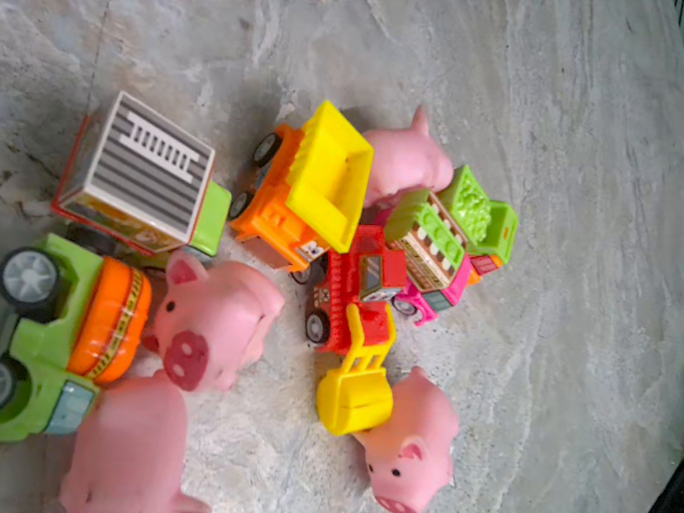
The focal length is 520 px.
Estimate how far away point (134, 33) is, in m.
0.17
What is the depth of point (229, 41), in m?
0.19
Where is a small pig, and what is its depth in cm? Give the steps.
Position in the image: (406, 447)
Edge pixels: (373, 488), (449, 402)
Apparent size = sqrt((449 - 373)^2 + (488 - 402)^2) = 115 px
Physical size: about 4.1 cm
Distance = focal length * physical size / apparent size = 520 * 4.1 / 115 = 18.5 cm
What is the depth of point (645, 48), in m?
0.45
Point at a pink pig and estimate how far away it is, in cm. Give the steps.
Position in the image: (126, 503)
Edge pixels: (60, 493), (183, 464)
Apparent size = sqrt((183 - 60)^2 + (493 - 464)^2) = 126 px
Physical size: about 3.0 cm
Distance = focal length * physical size / apparent size = 520 * 3.0 / 126 = 12.4 cm
